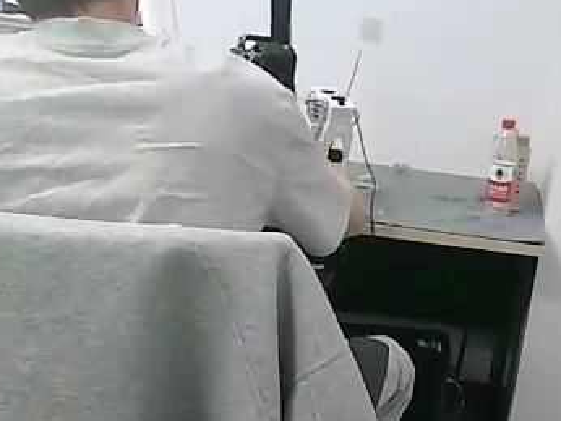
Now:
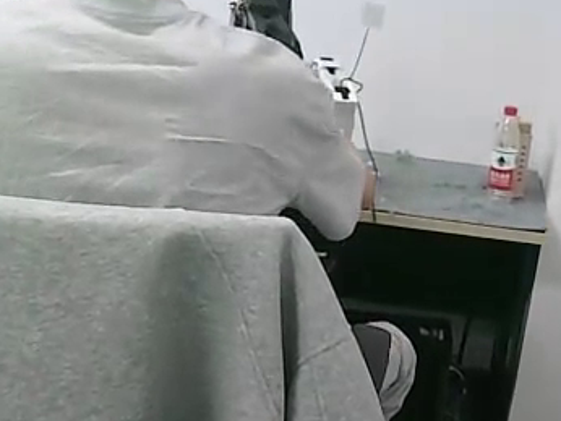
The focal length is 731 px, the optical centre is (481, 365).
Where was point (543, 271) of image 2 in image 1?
[541, 283]
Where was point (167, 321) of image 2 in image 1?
[164, 336]
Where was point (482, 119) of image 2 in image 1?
[480, 132]
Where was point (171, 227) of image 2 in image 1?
[167, 243]
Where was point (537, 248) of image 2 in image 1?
[534, 260]
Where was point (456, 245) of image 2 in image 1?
[454, 257]
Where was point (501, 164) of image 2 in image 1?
[499, 176]
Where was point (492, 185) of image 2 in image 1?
[489, 197]
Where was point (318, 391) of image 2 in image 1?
[315, 406]
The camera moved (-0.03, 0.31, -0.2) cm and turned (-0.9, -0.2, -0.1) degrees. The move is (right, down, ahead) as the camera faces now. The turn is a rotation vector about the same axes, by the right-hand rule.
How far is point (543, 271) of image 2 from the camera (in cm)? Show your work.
In image 1: (541, 283)
Lens distortion: small
With the camera's turn undone = (541, 283) rotated by (0.9, 0.2, 0.1) degrees = (544, 271)
Parallax in x = 544 - 543 = 1 px, too small to triangulate
Depth ≈ 181.8 cm
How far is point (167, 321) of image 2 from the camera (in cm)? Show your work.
In image 1: (164, 336)
Lens distortion: small
With the camera's turn undone = (164, 336) rotated by (0.9, 0.2, 0.1) degrees = (167, 324)
Parallax in y = 324 - 321 = 3 px, too small to triangulate
Depth ≈ 62.4 cm
